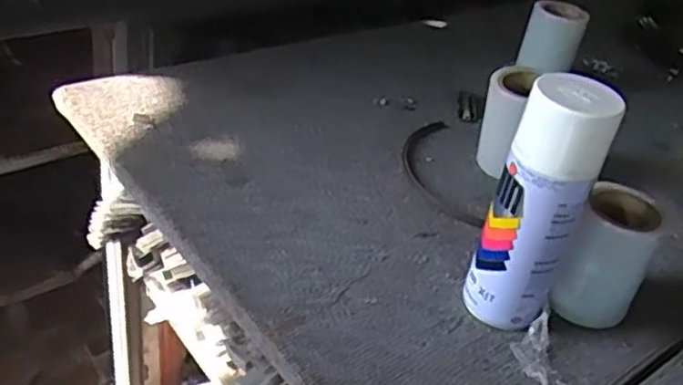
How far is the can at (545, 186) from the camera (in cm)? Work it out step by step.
Edge pixels: (586, 77), (496, 329)
True span ~ 20.5 cm
Apparent span = sqrt((586 - 496)**2 + (329 - 77)**2) = 268 px
Focal length ~ 700 px
Distance = focal length * true span / apparent span = 700 * 20.5 / 268 = 53.5 cm
